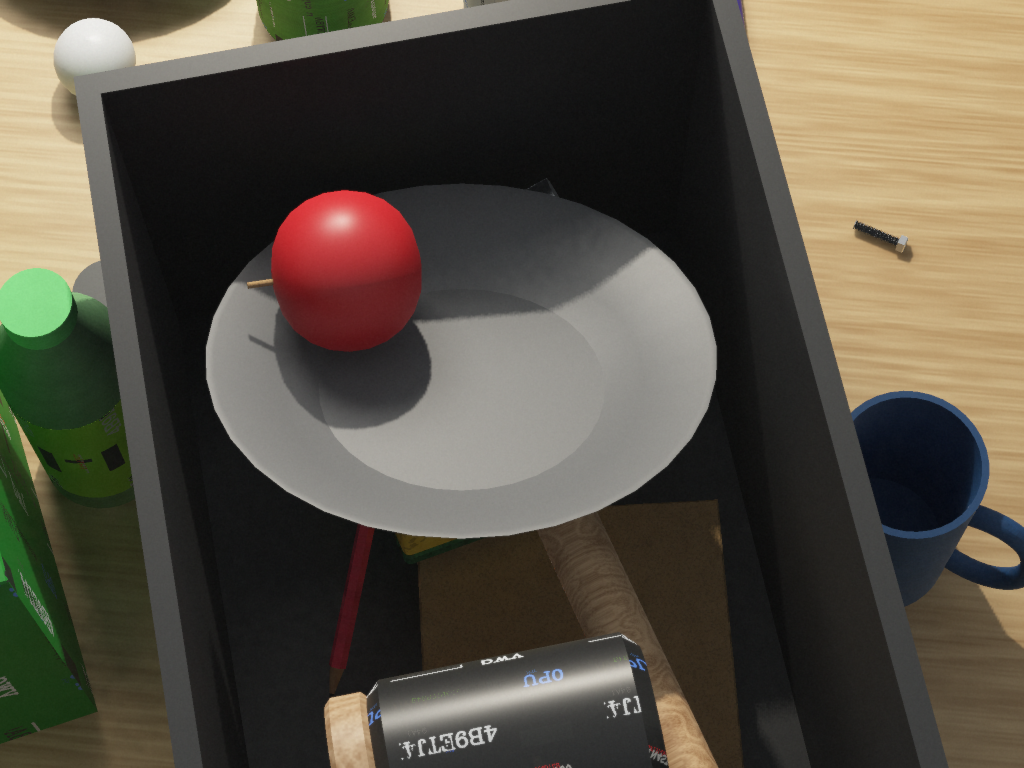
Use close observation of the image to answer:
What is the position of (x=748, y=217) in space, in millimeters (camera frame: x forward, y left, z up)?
(914, -94, 66)

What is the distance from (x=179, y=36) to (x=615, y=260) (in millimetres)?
320

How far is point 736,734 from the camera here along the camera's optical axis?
952 mm

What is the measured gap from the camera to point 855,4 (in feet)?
3.797

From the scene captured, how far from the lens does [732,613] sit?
1034 mm

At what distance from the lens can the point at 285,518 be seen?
1052mm

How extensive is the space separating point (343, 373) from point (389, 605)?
160mm

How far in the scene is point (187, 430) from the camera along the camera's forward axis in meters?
1.016

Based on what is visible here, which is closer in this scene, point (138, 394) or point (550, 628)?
point (138, 394)

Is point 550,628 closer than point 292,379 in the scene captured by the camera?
No

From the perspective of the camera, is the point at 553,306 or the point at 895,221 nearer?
the point at 553,306

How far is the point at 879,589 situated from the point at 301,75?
0.303 metres

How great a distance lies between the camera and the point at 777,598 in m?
1.012

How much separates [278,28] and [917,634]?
0.424 m

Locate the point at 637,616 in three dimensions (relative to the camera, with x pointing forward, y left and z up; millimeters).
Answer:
(879, -48, -89)

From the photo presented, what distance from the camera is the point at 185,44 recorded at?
1150 millimetres

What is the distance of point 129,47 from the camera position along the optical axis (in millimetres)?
1117
